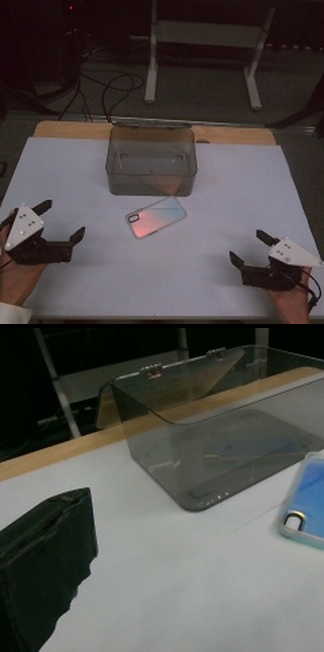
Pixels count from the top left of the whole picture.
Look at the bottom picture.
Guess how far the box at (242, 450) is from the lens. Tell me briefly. Looking through the camera, the box at (242, 450) is about 28.0 cm away.
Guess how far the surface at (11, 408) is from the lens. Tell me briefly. Looking through the camera, the surface at (11, 408) is about 163.3 cm away.
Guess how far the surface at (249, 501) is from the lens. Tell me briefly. Looking through the camera, the surface at (249, 501) is about 29.9 cm away.
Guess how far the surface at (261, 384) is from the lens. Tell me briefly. Looking through the camera, the surface at (261, 384) is about 43.5 cm away.
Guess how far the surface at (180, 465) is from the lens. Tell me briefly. Looking through the camera, the surface at (180, 465) is about 26.7 cm away.
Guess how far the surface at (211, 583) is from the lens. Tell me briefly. Looking through the camera, the surface at (211, 583) is about 23.1 cm away.
